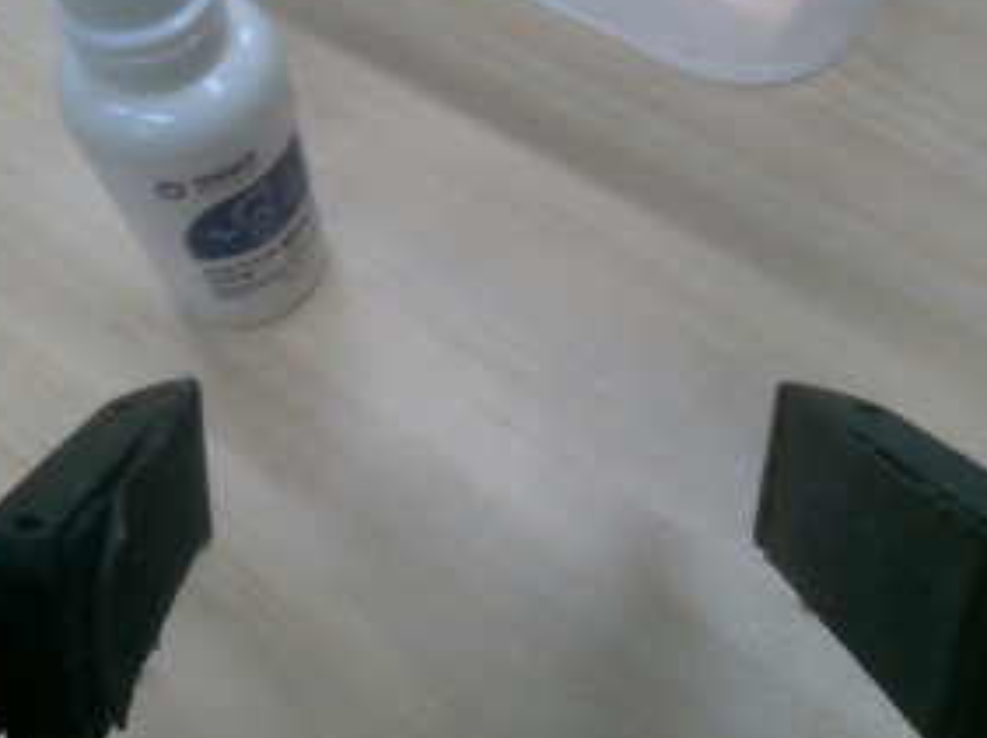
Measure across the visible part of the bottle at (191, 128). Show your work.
Physical size: about 2.8 cm
Opposite edges: (84, 153), (292, 106)
Apparent size = sqrt((292 - 84)^2 + (153 - 106)^2) = 213 px
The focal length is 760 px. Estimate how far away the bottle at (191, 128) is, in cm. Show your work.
Depth = focal length * physical size / apparent size = 760 * 2.8 / 213 = 10.0 cm
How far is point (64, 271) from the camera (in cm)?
14.4
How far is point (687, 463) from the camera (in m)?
0.127
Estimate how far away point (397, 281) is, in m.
0.142
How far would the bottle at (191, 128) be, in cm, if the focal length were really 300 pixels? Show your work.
Depth = focal length * physical size / apparent size = 300 * 2.8 / 213 = 3.9 cm
